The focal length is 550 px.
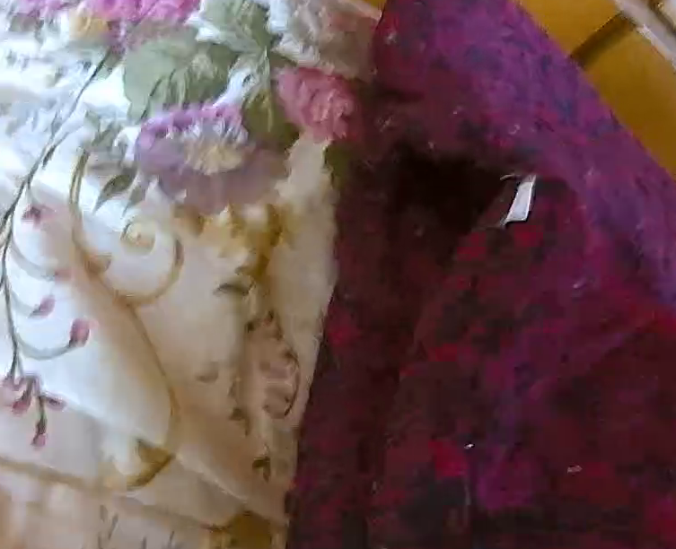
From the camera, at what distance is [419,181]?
0.209 meters

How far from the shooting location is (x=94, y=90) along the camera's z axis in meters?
0.183

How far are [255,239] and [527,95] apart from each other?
5.69 inches

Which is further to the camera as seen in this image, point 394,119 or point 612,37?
point 612,37

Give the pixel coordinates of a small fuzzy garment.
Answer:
(549, 344)

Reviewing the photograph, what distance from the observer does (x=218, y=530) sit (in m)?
0.118

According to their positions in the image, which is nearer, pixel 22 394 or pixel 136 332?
pixel 22 394

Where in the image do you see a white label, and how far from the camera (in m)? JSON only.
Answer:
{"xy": [518, 205], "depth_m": 0.164}

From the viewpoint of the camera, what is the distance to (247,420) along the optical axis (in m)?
0.142

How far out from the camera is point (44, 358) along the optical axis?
4.79 inches

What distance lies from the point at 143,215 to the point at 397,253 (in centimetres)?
8.5

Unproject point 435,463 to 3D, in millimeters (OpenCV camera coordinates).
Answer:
(20, 39, 108)

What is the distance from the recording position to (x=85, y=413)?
0.391ft

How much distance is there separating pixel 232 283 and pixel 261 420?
0.146 feet

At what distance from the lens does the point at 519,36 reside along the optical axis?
0.269 m

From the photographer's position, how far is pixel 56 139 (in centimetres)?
16.2

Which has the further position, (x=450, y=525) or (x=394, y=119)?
(x=394, y=119)

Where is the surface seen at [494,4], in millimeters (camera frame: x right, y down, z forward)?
(79, -154, 272)

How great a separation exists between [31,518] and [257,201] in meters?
0.129
